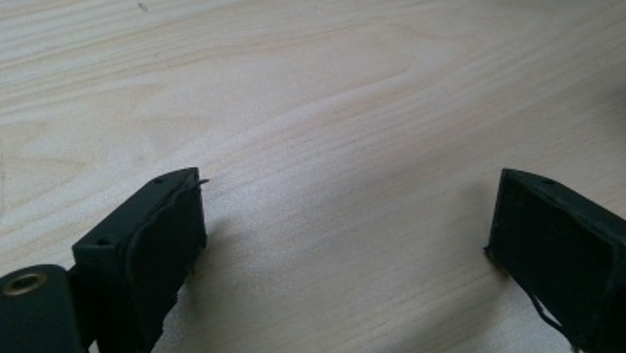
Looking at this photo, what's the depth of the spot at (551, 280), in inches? Approximately 2.9 inches.
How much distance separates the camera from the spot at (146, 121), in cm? Approximately 12.3 centimeters.
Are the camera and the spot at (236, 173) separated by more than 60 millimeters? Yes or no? Yes.
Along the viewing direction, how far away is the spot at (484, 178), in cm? Approximately 11.1 centimeters.
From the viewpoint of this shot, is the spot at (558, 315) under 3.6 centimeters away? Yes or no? No.
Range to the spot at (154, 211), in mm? Approximately 70 millimeters.
